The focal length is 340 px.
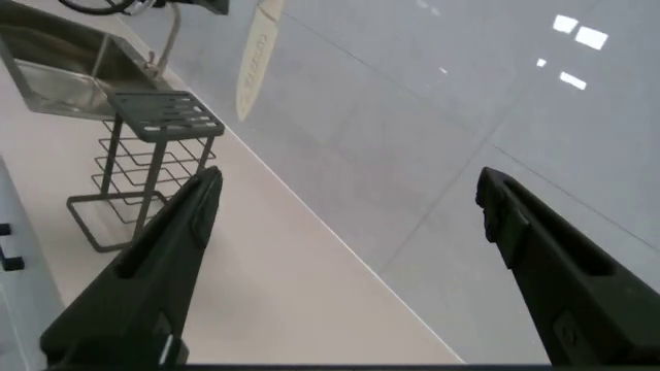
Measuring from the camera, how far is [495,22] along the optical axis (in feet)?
2.156

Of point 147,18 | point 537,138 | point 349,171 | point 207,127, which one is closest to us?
point 207,127

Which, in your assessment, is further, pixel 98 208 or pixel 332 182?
pixel 332 182

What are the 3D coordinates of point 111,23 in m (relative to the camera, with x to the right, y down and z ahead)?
(-0.733, -0.559, 1.156)

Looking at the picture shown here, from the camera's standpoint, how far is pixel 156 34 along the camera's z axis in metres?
1.283

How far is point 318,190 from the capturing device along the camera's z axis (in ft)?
2.991

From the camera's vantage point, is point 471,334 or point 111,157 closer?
point 111,157

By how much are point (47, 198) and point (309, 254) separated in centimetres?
42.1

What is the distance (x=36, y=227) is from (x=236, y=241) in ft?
0.884

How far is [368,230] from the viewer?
83.4cm

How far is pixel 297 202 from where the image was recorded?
0.792 metres

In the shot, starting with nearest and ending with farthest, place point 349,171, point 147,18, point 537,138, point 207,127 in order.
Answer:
point 207,127 → point 537,138 → point 349,171 → point 147,18

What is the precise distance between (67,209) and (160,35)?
1.024 metres

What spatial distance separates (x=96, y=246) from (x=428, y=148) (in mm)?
631

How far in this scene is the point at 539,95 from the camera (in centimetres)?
62.5

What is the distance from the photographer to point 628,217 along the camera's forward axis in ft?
1.856

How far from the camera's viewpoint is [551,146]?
62.1cm

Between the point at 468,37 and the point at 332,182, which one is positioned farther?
the point at 332,182

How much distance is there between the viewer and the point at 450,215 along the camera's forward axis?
2.384ft

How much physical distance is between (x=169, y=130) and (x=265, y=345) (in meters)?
0.312

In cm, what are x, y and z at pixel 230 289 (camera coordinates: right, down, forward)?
(-14.0, 15.4, 49.9)

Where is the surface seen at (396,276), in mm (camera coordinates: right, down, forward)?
(167, 216, 794)

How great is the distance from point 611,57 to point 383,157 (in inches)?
17.69
